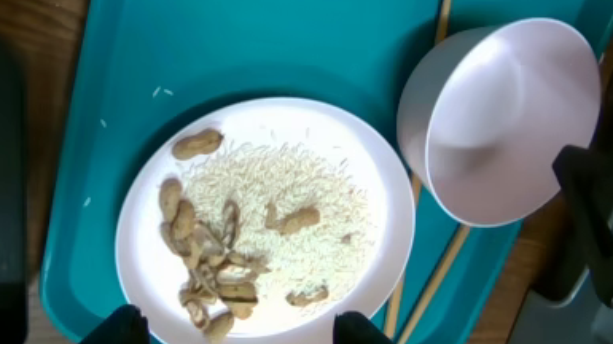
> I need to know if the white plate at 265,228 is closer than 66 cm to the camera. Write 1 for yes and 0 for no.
1
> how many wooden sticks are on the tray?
Two
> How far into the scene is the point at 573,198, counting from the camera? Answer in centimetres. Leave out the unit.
27.4
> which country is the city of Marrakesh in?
Marrakesh is in Morocco.
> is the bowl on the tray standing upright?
No, it's tipped on its side
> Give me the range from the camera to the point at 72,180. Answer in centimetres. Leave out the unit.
27.8
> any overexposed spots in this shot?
Yes, parts of the plate look washed out
